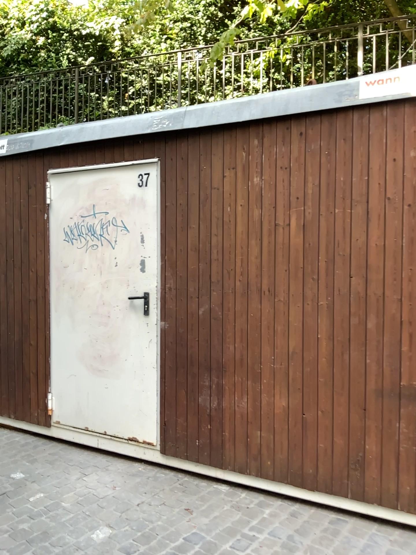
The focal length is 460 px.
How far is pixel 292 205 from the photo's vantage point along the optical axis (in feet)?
8.95

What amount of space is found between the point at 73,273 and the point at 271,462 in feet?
6.46

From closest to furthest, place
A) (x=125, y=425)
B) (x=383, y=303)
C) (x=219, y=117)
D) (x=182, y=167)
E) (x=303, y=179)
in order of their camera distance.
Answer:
(x=383, y=303), (x=303, y=179), (x=219, y=117), (x=182, y=167), (x=125, y=425)

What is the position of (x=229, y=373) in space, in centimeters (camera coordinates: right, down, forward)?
(13, 62, 295)

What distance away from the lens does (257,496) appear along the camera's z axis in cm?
285

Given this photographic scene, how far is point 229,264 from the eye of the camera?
2926 mm

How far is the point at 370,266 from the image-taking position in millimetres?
2523

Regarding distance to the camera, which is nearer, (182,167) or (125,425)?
(182,167)

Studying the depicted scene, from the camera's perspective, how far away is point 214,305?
9.79 ft

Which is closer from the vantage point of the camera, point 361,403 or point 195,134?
point 361,403

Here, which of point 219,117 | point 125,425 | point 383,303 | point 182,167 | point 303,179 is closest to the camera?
point 383,303

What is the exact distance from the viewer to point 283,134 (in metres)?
2.74

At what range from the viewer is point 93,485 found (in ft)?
9.77

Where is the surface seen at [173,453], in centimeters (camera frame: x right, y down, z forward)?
(-25, 122, 319)

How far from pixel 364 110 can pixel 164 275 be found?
1.59 m

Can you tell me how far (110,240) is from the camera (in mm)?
3367

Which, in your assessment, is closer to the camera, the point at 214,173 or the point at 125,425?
the point at 214,173

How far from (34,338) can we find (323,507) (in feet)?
8.22

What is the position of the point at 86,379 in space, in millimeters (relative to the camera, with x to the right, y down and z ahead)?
(-929, 787, 3510)

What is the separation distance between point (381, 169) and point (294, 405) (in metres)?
1.43

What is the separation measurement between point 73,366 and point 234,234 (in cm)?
168

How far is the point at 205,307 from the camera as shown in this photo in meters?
3.01

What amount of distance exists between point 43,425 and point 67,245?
149 cm
